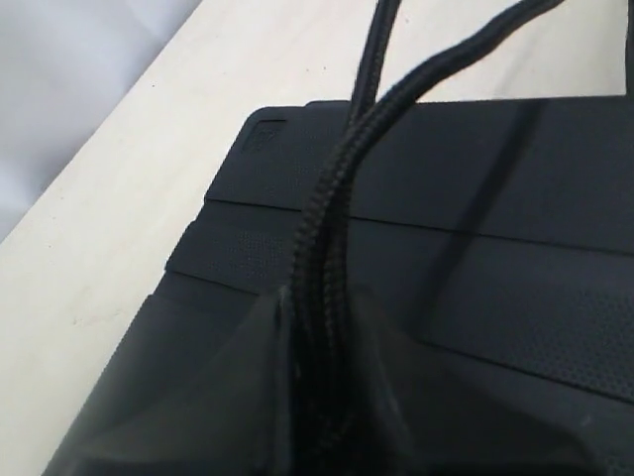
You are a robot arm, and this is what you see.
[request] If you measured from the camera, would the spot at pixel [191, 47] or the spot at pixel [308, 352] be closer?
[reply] spot at pixel [308, 352]
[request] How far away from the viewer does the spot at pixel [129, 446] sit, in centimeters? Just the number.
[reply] 5.7
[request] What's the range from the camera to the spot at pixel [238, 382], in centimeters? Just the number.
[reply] 7.3
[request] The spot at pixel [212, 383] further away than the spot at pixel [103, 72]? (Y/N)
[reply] N
